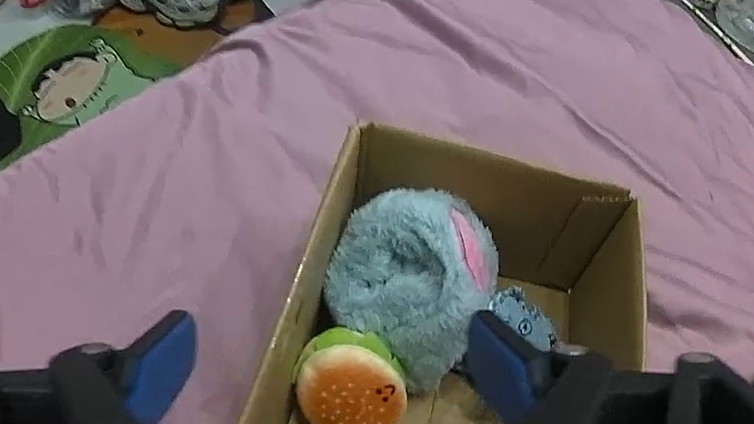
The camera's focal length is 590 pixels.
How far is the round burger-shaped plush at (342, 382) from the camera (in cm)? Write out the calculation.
Physical size ~ 4.8 cm
Edges: (296, 390), (402, 372)
Apparent size = sqrt((402 - 296)**2 + (390 - 372)**2) = 108 px
Depth = focal length * physical size / apparent size = 590 * 4.8 / 108 = 26.2 cm
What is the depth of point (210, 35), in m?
1.13
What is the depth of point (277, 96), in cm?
40.6
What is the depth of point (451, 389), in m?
0.29
